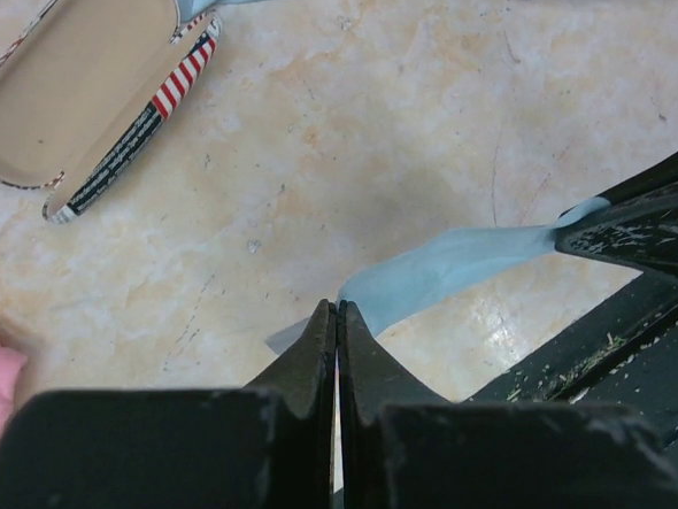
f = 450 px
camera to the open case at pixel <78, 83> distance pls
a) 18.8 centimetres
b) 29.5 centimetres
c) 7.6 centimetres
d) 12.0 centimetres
b
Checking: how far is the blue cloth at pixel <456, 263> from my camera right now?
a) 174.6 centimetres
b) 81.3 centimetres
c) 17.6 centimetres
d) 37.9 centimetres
c
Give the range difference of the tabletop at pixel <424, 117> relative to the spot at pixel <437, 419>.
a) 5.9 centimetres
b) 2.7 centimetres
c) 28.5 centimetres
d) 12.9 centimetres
c
